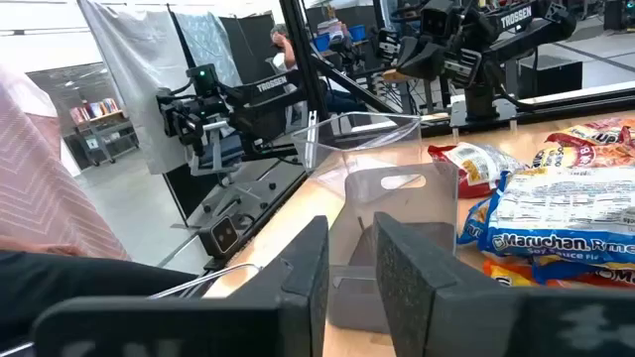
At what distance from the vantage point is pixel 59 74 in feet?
13.10

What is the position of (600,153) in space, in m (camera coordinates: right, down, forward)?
(0.337, -0.031, 0.377)

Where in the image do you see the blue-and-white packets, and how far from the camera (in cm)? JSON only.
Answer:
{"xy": [556, 223], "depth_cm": 25.6}

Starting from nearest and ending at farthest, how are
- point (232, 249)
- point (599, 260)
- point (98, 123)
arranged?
point (599, 260)
point (232, 249)
point (98, 123)

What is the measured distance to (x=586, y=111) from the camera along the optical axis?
600 millimetres

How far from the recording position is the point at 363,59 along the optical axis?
2.25 m

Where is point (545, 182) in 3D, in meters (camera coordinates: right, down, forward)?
(0.207, 0.003, 0.288)

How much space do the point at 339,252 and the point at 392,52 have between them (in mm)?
390

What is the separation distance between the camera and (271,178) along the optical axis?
3157mm

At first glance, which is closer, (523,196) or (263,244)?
(523,196)

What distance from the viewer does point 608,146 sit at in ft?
1.27

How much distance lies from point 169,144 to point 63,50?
258.7 centimetres

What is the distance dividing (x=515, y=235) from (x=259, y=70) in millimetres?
4090

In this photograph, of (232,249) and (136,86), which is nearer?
(232,249)

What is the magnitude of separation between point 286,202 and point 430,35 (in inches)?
15.38

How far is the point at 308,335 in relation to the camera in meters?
0.06

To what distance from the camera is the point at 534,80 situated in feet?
6.88

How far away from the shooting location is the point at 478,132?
2.199 ft
